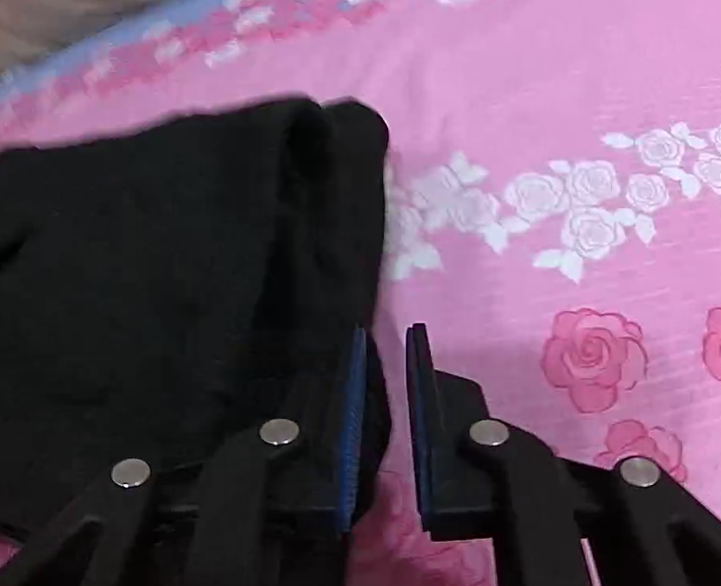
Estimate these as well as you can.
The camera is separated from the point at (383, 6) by 33.5 centimetres.
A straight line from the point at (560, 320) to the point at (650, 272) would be 4.1 centimetres long.
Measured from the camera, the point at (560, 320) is 16.9 centimetres away.
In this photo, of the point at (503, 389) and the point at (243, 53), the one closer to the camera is the point at (503, 389).
